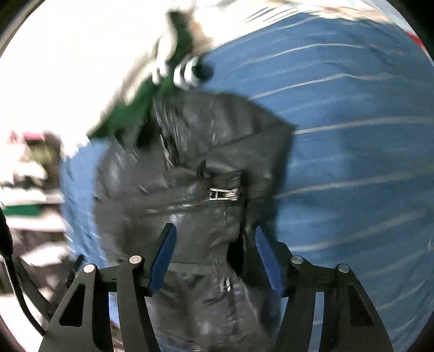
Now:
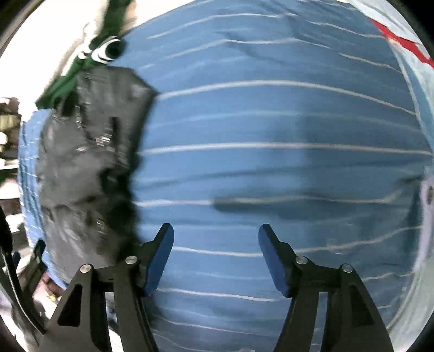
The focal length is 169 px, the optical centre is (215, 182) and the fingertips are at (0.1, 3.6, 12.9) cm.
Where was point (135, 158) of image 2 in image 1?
[276, 202]
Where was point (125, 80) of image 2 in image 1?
[243, 109]
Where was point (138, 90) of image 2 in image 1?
[268, 122]
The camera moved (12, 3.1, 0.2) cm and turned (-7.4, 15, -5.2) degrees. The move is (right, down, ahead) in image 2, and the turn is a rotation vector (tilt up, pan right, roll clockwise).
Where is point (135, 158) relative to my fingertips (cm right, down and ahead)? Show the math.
Same point in image 1: (276, 202)
Lens distortion: too large to triangulate
Estimated depth: about 19.4 cm
Right of the camera: about -10.1 cm
Down from the camera: about -3.0 cm
From the fingertips = (right, down, depth) - fingertips = (-10.1, -3.0, 19.4) - (0.1, 3.6, 12.9) = (-10.2, -6.6, 6.5) cm
Between the fingers? no
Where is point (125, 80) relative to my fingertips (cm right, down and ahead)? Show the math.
Same point in image 1: (243, 109)
Lens distortion: too large to triangulate
Estimated depth: about 17.2 cm
Right of the camera: about -12.2 cm
Down from the camera: about -13.9 cm
From the fingertips = (right, down, depth) - fingertips = (-12.2, -13.9, 17.2) - (0.1, 3.6, 12.9) = (-12.3, -17.5, 4.3) cm
Between the fingers? no
